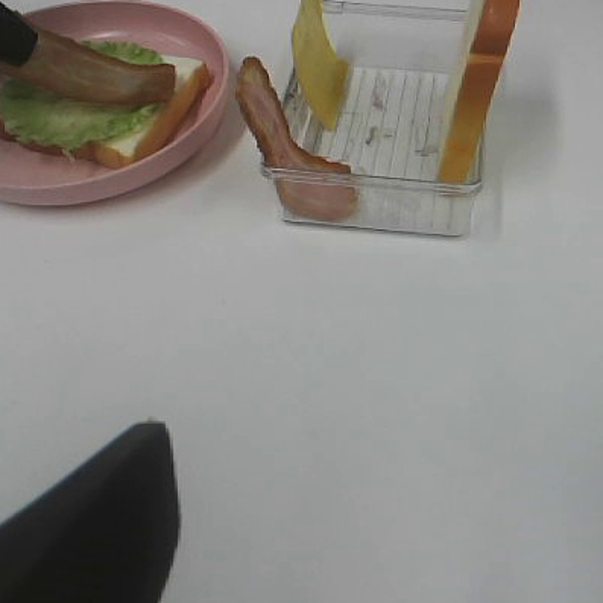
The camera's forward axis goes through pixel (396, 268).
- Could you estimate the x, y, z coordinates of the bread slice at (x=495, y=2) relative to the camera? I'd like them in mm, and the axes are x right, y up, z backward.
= (52, 140, -403)
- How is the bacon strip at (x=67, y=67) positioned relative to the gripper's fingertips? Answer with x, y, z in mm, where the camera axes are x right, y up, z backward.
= (-205, 156, -356)
